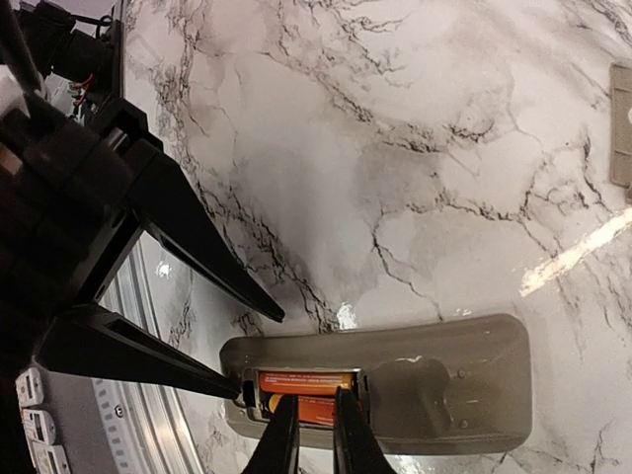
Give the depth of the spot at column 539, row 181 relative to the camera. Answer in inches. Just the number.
4.2
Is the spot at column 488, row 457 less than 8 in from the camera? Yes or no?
yes
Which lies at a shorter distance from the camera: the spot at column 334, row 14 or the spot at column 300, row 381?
spot at column 300, row 381
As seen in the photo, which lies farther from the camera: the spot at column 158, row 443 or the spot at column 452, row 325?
spot at column 158, row 443
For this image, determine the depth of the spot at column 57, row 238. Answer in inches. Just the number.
3.2
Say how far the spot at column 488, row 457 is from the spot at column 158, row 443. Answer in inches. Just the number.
8.1
